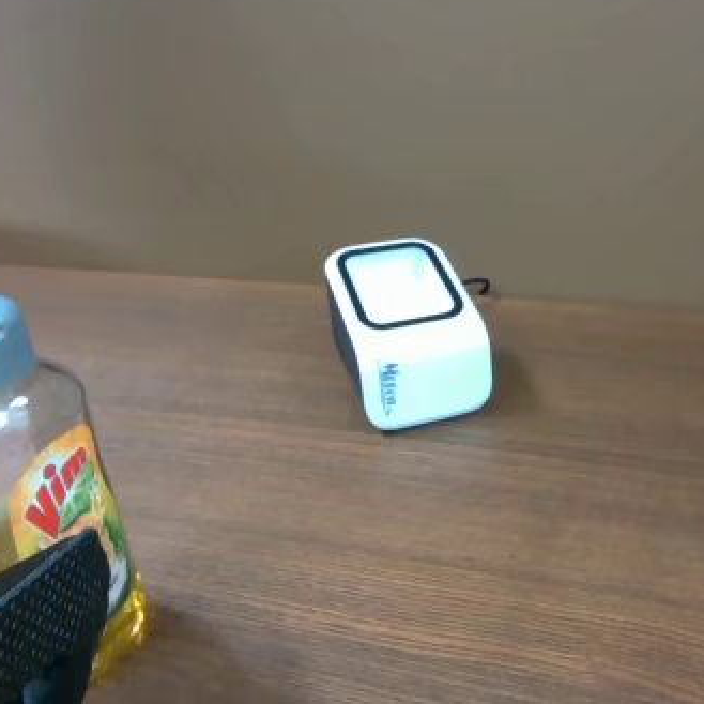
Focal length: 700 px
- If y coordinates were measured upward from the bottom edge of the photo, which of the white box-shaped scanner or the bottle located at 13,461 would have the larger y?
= the white box-shaped scanner
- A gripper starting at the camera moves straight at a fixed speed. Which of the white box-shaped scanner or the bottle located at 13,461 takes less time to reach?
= the bottle
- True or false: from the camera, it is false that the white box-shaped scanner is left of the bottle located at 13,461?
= true
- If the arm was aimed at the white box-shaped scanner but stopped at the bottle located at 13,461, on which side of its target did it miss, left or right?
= left
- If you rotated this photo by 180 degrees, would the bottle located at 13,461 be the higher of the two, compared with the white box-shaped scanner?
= yes
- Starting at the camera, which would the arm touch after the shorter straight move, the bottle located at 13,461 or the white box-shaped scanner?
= the bottle
